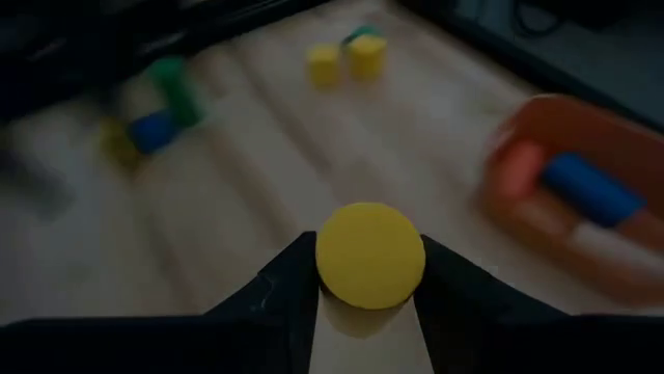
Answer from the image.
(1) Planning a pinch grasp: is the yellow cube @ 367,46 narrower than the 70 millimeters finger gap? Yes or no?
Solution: yes
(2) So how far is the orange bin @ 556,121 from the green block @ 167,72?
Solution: 331 millimeters
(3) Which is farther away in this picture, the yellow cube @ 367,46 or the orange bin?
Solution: the yellow cube
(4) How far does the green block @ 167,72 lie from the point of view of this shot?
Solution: 304 millimeters
